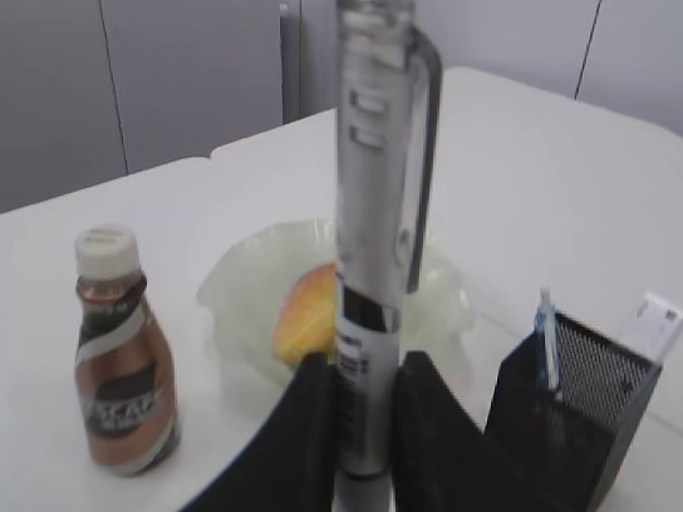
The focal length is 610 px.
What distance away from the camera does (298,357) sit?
0.481 m

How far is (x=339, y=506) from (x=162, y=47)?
53.21 inches

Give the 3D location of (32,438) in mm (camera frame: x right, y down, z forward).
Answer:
(-216, 128, 448)

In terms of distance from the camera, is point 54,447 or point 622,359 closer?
point 622,359

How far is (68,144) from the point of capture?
1292 millimetres

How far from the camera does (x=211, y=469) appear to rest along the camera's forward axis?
429mm

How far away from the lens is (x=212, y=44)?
1390mm

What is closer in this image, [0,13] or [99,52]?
[0,13]

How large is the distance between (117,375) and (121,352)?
0.052 ft

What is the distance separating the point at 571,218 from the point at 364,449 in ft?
2.249

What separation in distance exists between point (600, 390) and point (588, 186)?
0.472 m

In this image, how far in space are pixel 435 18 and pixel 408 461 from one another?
1297mm

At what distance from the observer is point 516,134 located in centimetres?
94.2

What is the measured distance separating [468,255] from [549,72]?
65.9cm

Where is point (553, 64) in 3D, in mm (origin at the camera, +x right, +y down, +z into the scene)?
(400, -362, 1145)

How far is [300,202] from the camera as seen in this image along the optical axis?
742 mm

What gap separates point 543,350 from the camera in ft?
1.250

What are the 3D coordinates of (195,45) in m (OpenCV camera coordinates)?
(-0.321, -0.463, 1.365)

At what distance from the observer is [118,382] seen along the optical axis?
382 mm

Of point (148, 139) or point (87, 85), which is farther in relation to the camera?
point (148, 139)

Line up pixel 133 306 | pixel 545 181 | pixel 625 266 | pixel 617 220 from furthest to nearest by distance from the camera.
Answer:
pixel 545 181
pixel 617 220
pixel 625 266
pixel 133 306

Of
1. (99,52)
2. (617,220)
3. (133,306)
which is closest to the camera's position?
(133,306)

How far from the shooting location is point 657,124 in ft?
3.481
